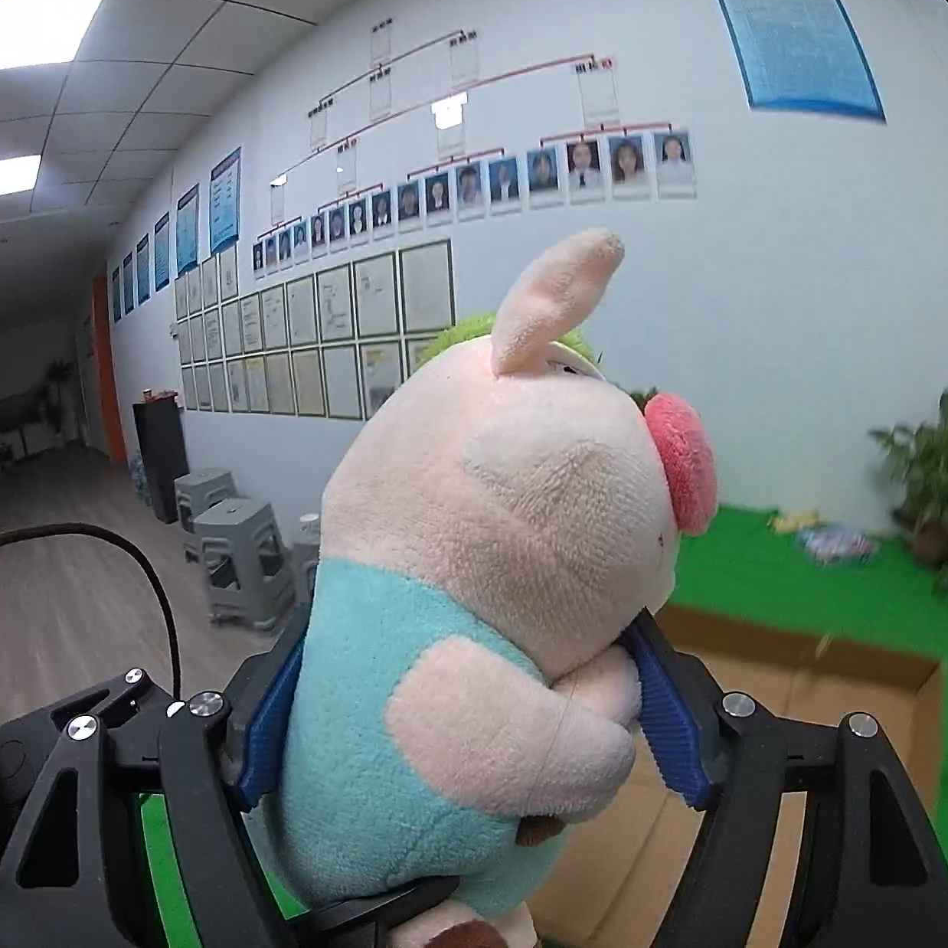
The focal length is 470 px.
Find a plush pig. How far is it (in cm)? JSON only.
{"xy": [508, 510], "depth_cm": 8.3}
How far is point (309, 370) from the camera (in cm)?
207.9
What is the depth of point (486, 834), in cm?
6.8
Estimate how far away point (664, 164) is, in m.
1.00
